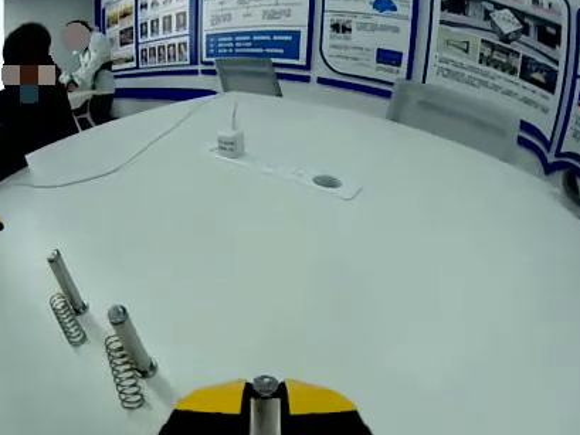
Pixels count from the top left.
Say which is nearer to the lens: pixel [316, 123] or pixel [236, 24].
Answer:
pixel [316, 123]
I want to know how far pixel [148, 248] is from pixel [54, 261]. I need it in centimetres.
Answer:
10.9
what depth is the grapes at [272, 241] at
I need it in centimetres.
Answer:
Not found.
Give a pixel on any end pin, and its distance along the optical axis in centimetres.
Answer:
[264, 410], 10.9 centimeters
